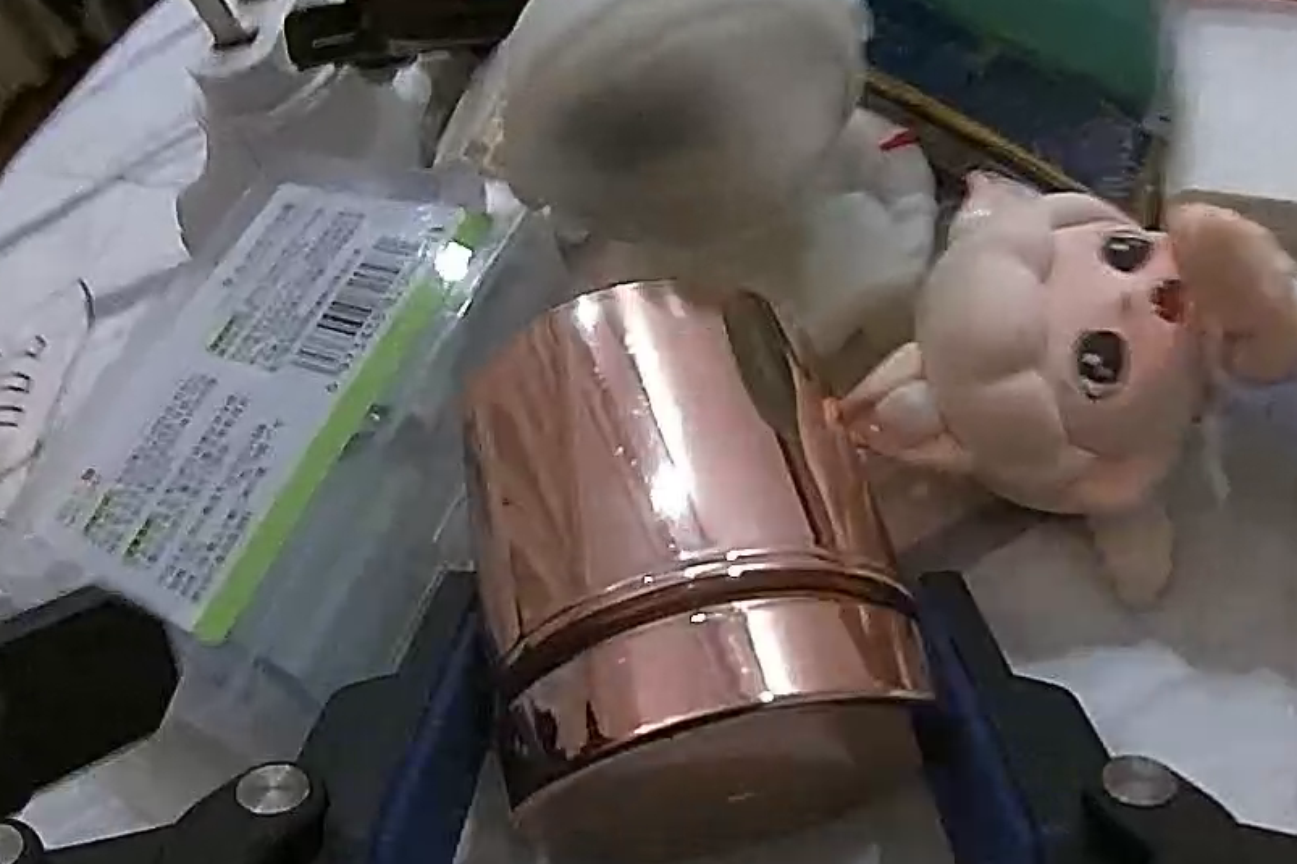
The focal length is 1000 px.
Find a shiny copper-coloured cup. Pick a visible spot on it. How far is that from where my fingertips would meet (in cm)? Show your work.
Where the fingertips would meet: pixel (705, 625), depth ≈ 12.9 cm
Shiny copper-coloured cup: pixel (693, 595), depth ≈ 8.2 cm
Forward = object depth - fingertip depth = 8.2 - 12.9 = -4.7 cm
Right of the fingertips ≈ -0.1 cm
Down from the fingertips ≈ -1.6 cm
Distance = sqrt(forward^2 + right^2 + down^2) = sqrt((-4.7)^2 + (-0.1)^2 + (-1.6)^2) = 5.0 cm
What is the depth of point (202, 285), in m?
0.14
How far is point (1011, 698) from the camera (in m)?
0.09
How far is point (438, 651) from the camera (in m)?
0.09
